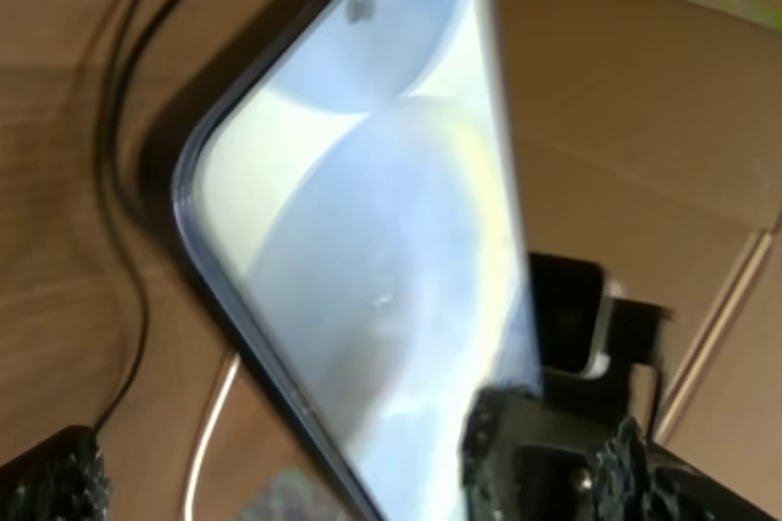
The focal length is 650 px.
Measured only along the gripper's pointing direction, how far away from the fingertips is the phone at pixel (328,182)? about 11 millimeters
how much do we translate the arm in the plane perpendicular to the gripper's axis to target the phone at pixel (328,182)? 4 millimeters to the left / 39 millimeters up
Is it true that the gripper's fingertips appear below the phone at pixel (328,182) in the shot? yes
